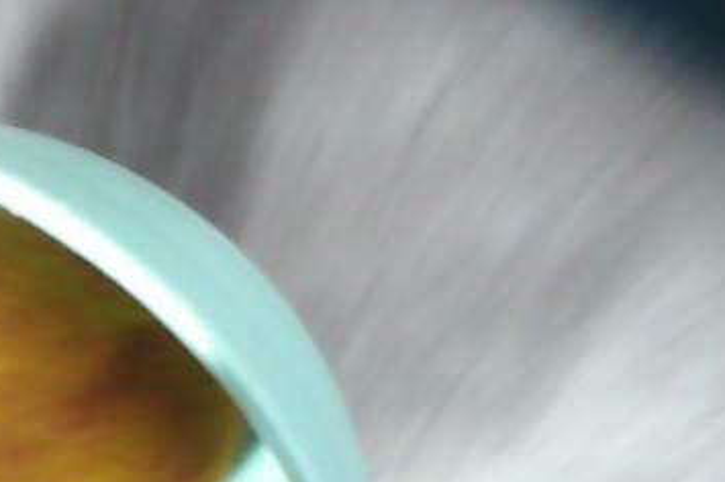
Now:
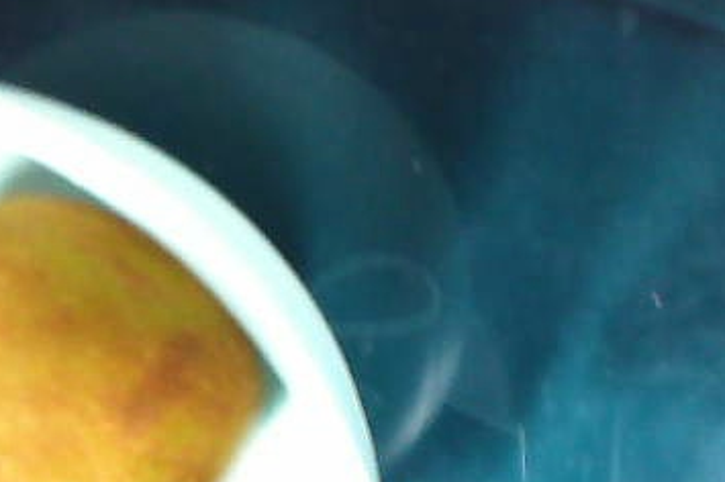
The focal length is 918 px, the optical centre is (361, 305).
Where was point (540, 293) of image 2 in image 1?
out of view
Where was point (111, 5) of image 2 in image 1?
out of view
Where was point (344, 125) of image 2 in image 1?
out of view
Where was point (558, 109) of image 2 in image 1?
out of view
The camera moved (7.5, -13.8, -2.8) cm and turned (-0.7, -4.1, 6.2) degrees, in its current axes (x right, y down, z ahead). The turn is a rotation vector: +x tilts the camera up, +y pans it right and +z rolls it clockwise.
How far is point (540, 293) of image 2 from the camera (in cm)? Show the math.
Same point in image 1: out of view, so can't triangulate
Estimated depth ≈ 13.8 cm
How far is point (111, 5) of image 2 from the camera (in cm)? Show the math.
Same point in image 1: out of view, so can't triangulate
Estimated depth ≈ 13.3 cm
